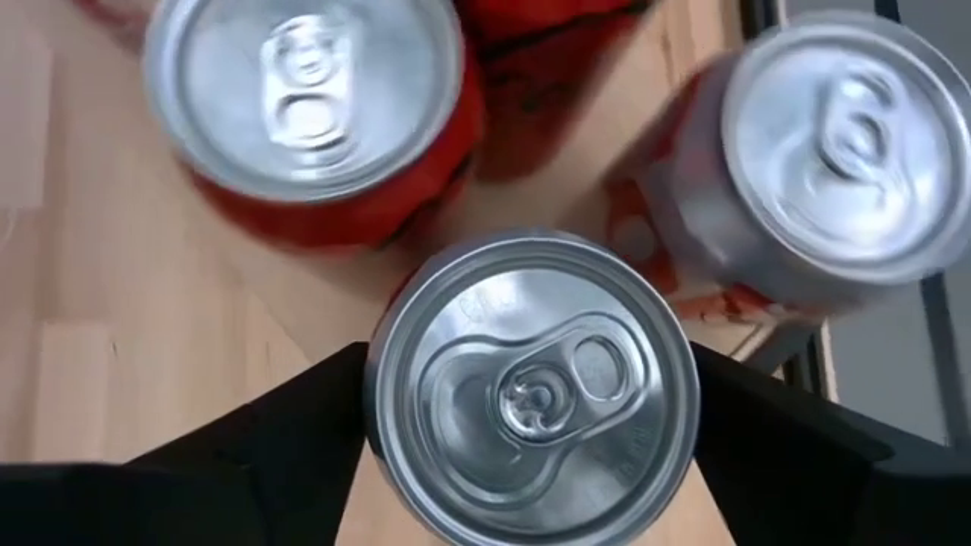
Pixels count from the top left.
<question>For alignment with the silver-topped can at x=800, y=164, what lateral step should the arm take? A rough figure will do. Write numbers in words.</question>
<answer>Five centimetres right</answer>
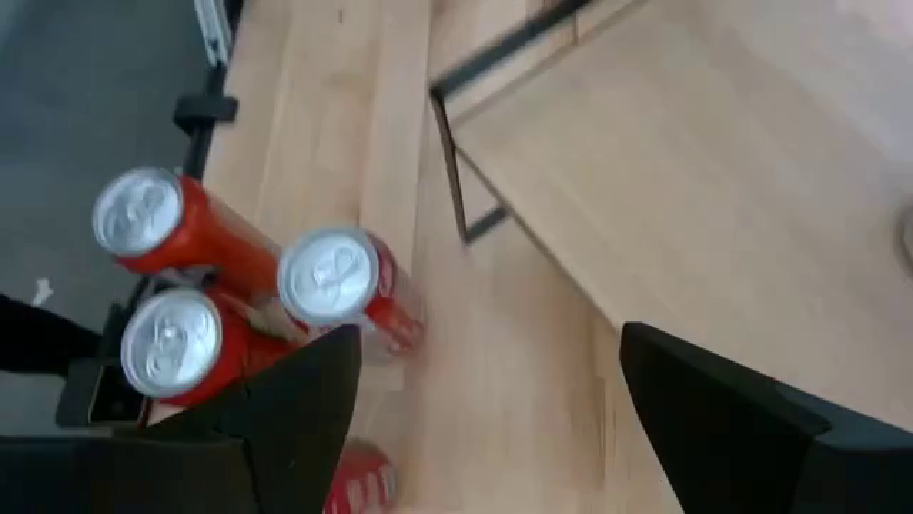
<question>For alignment with the red cola can at x=191, y=347, what lateral step should the arm take? A rough figure will do. Write numbers in words.</question>
<answer>Fourteen centimetres left</answer>
